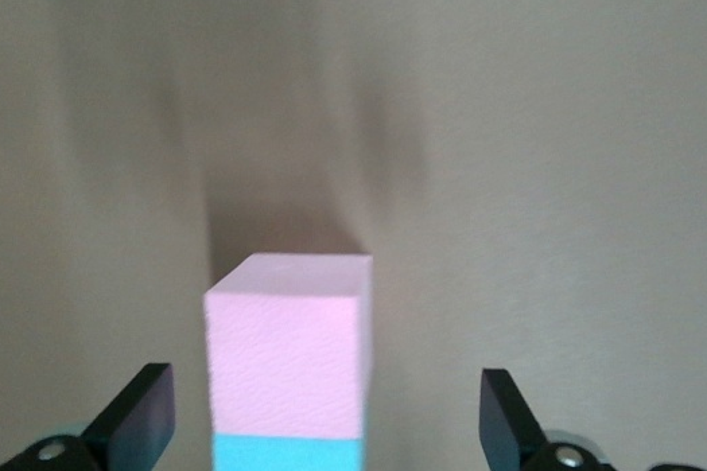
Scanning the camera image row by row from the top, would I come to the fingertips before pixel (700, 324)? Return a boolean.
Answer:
False
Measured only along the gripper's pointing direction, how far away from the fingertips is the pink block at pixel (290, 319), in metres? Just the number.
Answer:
0.035
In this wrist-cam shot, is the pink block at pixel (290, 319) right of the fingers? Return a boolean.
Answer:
False
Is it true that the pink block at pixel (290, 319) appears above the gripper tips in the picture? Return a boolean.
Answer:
True
